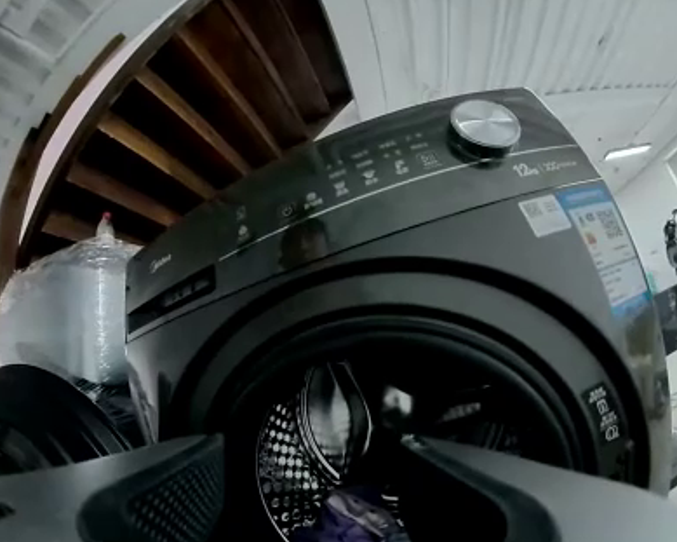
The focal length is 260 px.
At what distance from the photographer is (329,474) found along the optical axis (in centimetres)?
55.4

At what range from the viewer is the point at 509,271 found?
177 mm

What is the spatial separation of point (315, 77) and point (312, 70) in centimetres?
6.1

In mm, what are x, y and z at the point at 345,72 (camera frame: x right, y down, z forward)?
(83, -1478, 1778)

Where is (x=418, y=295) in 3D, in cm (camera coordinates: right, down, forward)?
(6.1, 1.8, 19.8)

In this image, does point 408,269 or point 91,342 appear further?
point 91,342

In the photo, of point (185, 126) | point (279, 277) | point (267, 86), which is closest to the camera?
point (279, 277)

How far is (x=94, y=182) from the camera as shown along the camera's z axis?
95.8 cm

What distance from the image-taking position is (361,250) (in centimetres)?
21.0

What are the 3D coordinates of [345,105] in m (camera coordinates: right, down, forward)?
(0.077, -1.304, 1.960)

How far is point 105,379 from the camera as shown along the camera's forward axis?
411 millimetres

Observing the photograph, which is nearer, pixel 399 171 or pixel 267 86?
pixel 399 171

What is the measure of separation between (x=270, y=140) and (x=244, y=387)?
1.841 meters

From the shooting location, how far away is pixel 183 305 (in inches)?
9.92

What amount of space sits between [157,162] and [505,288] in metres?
1.543

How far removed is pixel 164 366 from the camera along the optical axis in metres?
0.242

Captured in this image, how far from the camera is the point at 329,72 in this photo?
1.749 metres

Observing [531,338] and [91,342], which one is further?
[91,342]

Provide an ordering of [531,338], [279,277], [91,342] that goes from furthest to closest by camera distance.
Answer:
[91,342]
[279,277]
[531,338]

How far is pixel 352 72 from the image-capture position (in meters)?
1.614

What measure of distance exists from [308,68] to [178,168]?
40.88 inches

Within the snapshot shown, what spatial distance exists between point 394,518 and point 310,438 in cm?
32.1

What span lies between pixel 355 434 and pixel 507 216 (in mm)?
614
